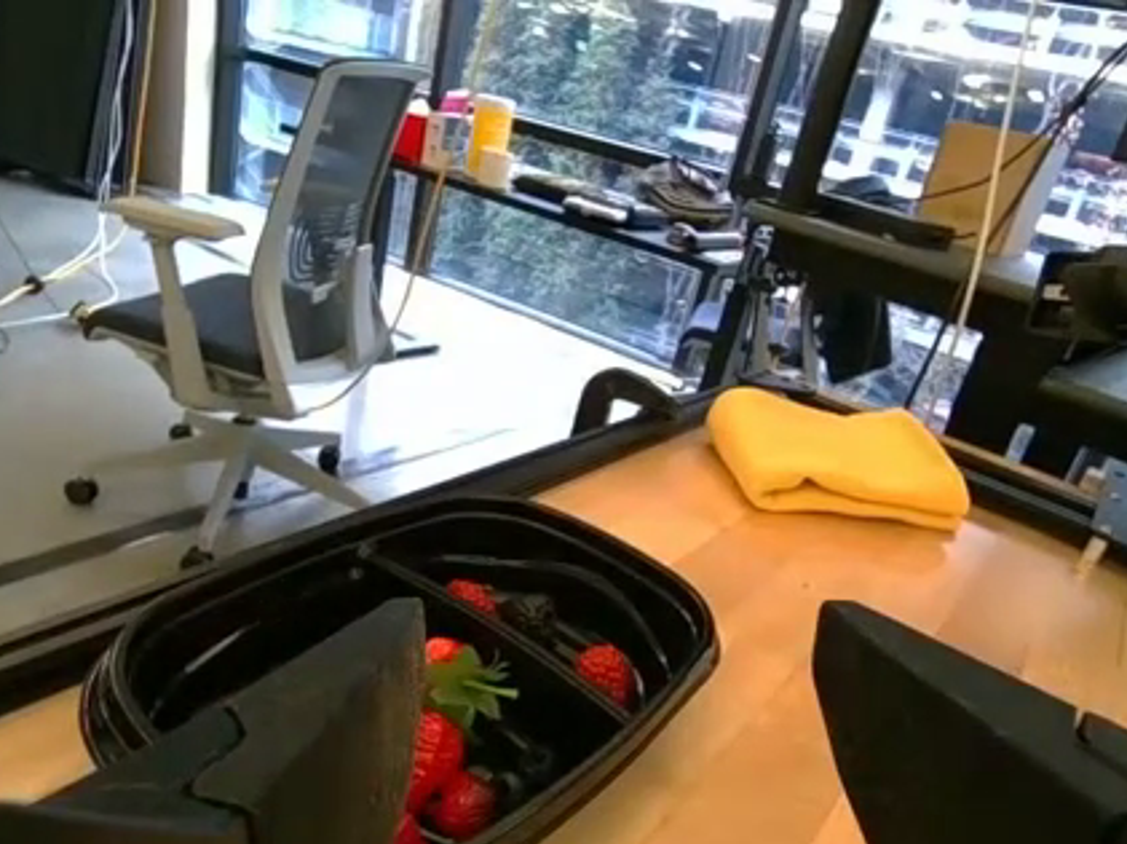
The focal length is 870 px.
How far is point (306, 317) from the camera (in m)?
1.85
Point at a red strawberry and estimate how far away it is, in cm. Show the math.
Pixel: (464, 807)
Edge pixels: (440, 831), (485, 786)
Apparent size = √((485 - 440)² + (831 - 786)²) = 64 px
Physical size ≈ 2.0 cm
Distance from the camera = focal length · physical size / apparent size = 870 · 2.0 / 64 = 27.2 cm
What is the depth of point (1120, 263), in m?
0.52
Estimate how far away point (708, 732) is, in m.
0.37
